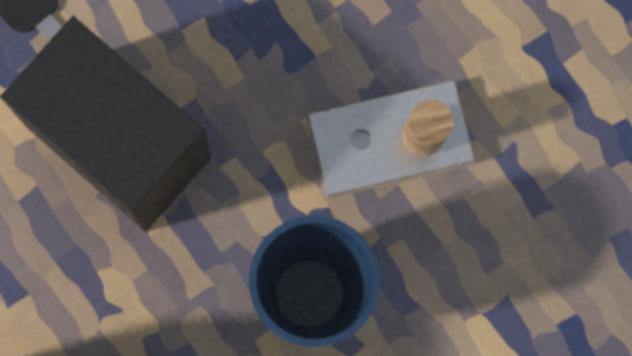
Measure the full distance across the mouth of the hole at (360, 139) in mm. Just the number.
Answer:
9
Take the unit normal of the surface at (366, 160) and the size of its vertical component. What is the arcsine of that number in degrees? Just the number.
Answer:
90
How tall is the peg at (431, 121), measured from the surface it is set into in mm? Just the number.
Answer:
29
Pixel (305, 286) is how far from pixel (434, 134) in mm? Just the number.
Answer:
84
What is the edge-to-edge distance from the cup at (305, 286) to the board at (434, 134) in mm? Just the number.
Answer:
24
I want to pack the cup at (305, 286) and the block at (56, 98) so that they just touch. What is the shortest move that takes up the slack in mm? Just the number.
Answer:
45
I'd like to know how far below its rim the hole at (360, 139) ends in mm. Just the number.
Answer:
6
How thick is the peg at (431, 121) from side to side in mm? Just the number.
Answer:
18
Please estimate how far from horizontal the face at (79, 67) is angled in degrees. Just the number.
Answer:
0
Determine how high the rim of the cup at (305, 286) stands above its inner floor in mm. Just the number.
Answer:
65
